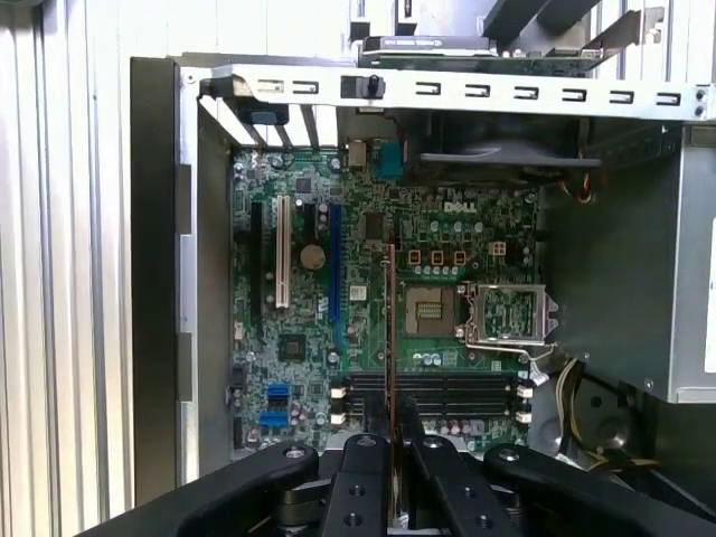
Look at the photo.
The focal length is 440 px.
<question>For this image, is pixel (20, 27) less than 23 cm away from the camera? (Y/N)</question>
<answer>N.</answer>
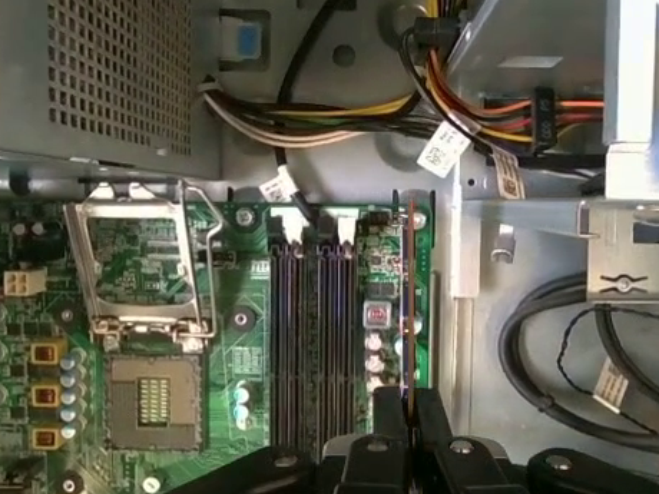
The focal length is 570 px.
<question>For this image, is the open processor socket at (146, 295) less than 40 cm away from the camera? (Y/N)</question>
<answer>Y.</answer>
